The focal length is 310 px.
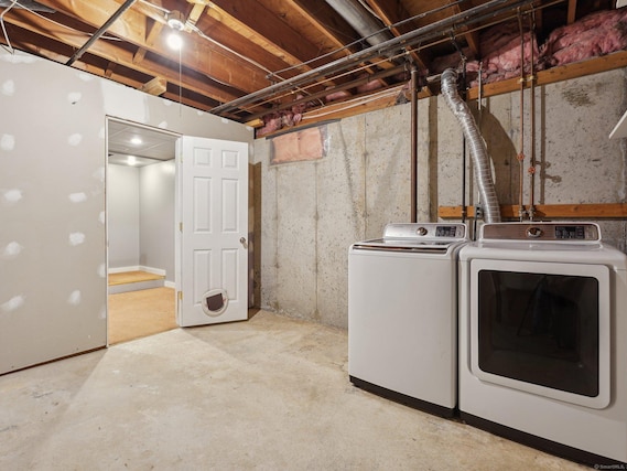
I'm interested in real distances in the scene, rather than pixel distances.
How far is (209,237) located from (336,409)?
219 centimetres

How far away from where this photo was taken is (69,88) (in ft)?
7.97

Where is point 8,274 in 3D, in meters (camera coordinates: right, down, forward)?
(-2.25, 0.28, 2.16)

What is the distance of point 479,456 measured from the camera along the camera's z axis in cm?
152

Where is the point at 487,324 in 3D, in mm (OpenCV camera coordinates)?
(930, 479, 1696)

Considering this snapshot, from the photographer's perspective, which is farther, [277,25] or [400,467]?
[277,25]

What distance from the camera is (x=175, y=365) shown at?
2.37 meters

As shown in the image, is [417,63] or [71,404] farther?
[417,63]

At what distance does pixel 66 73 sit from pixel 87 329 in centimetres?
213

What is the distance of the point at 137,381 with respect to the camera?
212 centimetres

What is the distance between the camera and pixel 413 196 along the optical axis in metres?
2.71

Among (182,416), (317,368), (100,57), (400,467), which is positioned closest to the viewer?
(400,467)

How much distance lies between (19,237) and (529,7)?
3957mm

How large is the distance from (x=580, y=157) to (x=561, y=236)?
2.78ft

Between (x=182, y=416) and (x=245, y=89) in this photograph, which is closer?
(x=182, y=416)

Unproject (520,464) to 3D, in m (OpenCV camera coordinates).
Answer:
(0.96, 1.07, 1.48)

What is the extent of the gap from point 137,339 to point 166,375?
36.6 inches

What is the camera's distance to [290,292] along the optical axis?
368 centimetres

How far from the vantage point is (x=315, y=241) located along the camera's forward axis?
346cm

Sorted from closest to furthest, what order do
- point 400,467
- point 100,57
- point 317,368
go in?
point 400,467
point 317,368
point 100,57

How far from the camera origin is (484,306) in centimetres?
171

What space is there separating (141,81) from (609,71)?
13.4ft

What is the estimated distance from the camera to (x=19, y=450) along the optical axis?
56.7 inches
